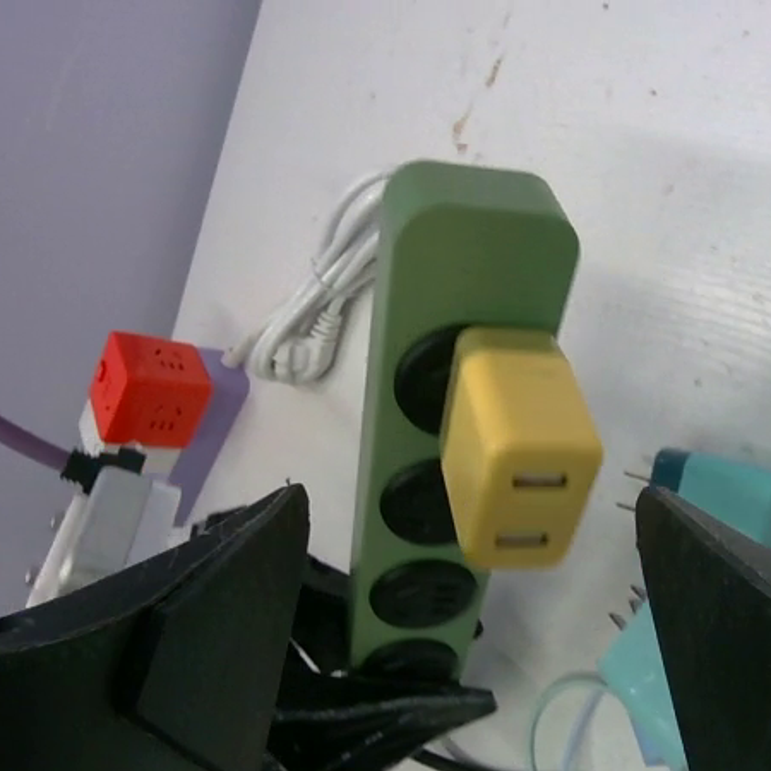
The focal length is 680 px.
Question: Which of the dark-green power strip or the yellow plug would a wiper moving upward from the image's bottom border reach sooner?
Answer: The yellow plug.

Question: If the image were rotated by two quarter turns, would the yellow plug sit on the right or left?
Answer: Left.

Question: If the camera were level and pointing due north, would the yellow plug be toward the west or east?
Answer: East.

